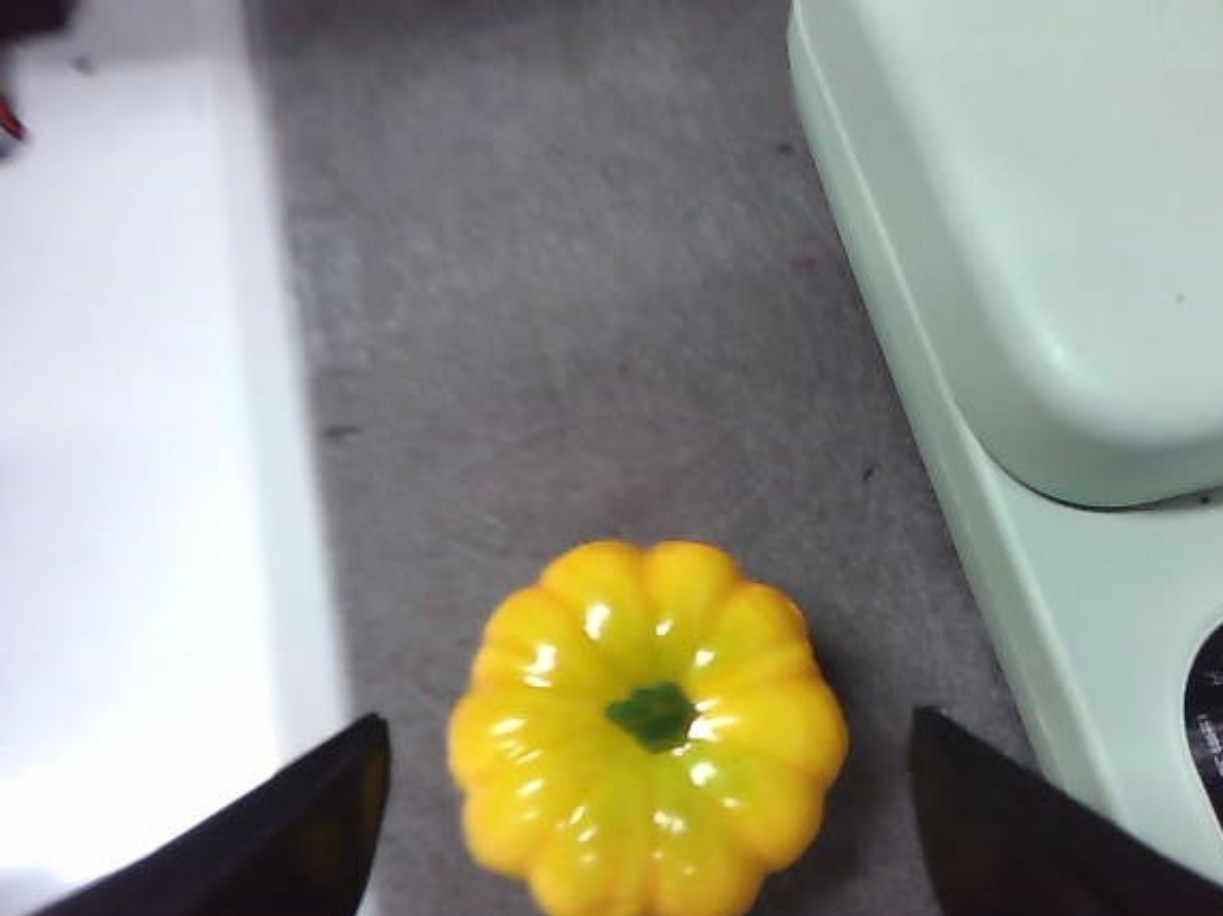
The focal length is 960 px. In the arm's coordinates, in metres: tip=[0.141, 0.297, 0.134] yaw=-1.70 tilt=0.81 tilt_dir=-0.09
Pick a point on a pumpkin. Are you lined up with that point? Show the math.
Pumpkin: at (646, 734)
Where the gripper would land, going straight down: (660, 811)
Gap right in the image: about -0.002 m
Gap up in the image: about 0.014 m
Image right, in the arm's axes = (cos(yaw), sin(yaw)) = (cos(-1.70), sin(-1.70)) = (-0.129, -0.992)
Image up, in the arm's axes = (-sin(yaw), cos(yaw)) = (0.992, -0.129)
Move = gap right * image right + gap up * image up = -0.002 * (-0.129, -0.992) + 0.014 * (0.992, -0.129) = (0.014, 0.000) m
Goal = tip + move = (0.141, 0.297) + (0.014, 0.000) = (0.155, 0.297) m
Length of the move = sqrt(0.014^2 + 0.000^2) = 0.014 m
Lined up (within 0.02 m)? 0.014 < 0.02, so yes
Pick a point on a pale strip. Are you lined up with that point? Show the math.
Pale strip: at (119, 539)
Where the gripper would land, going straight down: (660, 811)
Gap right in the image: about -0.142 m
Gap up in the image: about 0.073 m
Image right, in the arm's axes = (cos(yaw), sin(yaw)) = (cos(-1.70), sin(-1.70)) = (-0.129, -0.992)
Image up, in the arm's axes = (-sin(yaw), cos(yaw)) = (0.992, -0.129)
Move = gap right * image right + gap up * image up = -0.142 * (-0.129, -0.992) + 0.073 * (0.992, -0.129) = (0.091, 0.131) m
Goal = tip + move = (0.141, 0.297) + (0.091, 0.131) = (0.232, 0.428) m
Length of the move = sqrt(0.091^2 + 0.131^2) = 0.160 m
Lined up (within 0.02 m)? 0.160 >= 0.02, so no
